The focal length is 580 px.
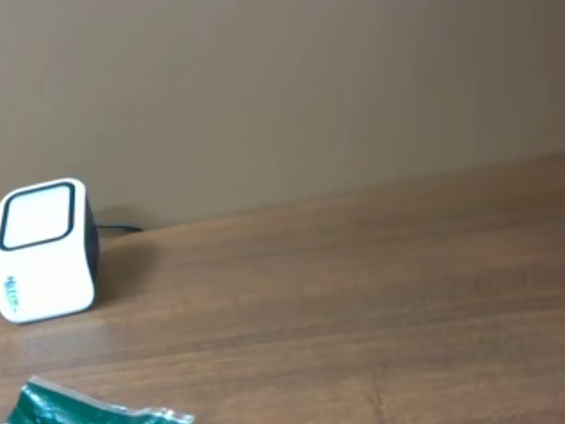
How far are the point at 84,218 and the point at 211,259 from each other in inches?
4.87

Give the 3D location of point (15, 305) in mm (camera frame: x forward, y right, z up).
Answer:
(472, -233, -81)

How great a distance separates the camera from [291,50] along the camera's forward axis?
56.7cm

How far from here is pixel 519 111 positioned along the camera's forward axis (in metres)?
0.619

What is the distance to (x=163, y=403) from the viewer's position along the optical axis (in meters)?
0.368

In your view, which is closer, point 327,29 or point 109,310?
point 109,310

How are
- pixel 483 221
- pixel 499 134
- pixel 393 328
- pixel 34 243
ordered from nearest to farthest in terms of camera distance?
pixel 393 328
pixel 34 243
pixel 483 221
pixel 499 134

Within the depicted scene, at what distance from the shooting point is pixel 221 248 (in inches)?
21.99

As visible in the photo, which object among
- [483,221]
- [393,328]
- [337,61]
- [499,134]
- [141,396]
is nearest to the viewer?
[141,396]

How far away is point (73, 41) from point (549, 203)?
457mm

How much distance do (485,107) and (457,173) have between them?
6.9 centimetres

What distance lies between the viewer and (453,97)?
1.985 ft

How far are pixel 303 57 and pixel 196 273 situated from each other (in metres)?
0.231

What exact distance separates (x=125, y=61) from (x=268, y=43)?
0.452ft

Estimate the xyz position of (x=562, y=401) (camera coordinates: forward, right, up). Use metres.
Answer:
(0.334, 0.150, -0.104)

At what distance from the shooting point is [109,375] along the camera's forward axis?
15.84 inches

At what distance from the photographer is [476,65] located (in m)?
0.595

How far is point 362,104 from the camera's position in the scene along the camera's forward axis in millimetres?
598

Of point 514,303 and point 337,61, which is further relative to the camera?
point 337,61

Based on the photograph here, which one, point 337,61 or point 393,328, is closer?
point 393,328

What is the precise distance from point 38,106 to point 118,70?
91mm

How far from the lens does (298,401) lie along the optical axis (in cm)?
35.7

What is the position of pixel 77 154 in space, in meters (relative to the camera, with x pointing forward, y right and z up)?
(0.584, -0.214, 0.061)
